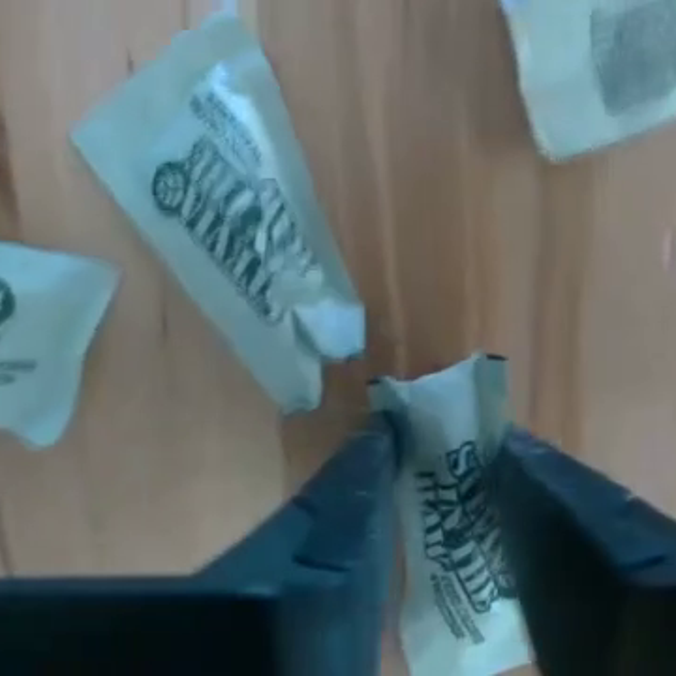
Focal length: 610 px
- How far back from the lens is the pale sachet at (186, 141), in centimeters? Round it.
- approximately 9 cm
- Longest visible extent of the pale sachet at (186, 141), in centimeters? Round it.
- approximately 5 cm
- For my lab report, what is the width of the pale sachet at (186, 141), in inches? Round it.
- approximately 1 in
